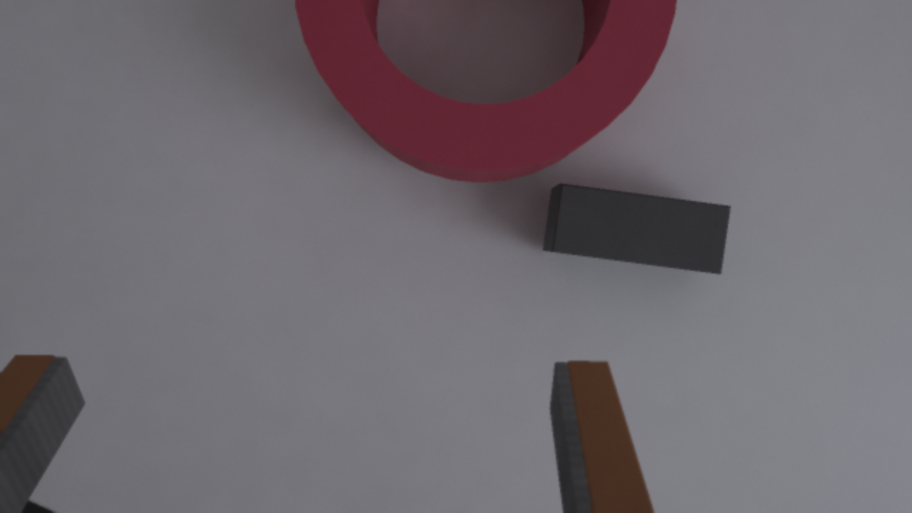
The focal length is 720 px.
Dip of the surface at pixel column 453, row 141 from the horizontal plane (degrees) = 0
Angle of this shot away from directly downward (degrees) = 1
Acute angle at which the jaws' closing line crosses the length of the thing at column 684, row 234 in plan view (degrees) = 7
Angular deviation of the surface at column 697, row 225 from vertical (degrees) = 90
